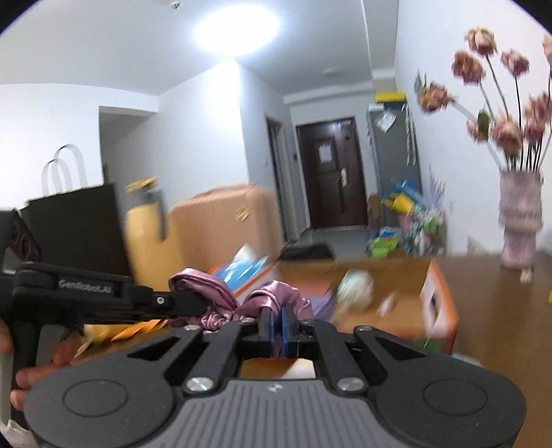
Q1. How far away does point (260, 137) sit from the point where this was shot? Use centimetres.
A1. 318.6 cm.

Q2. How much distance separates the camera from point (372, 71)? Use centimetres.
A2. 282.3 cm.

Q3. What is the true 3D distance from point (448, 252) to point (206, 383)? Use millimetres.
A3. 2146 mm.

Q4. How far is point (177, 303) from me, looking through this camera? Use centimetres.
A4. 18.2 cm.

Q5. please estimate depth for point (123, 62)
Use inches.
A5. 72.2 in.

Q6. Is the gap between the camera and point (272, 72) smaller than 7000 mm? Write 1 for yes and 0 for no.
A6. 1

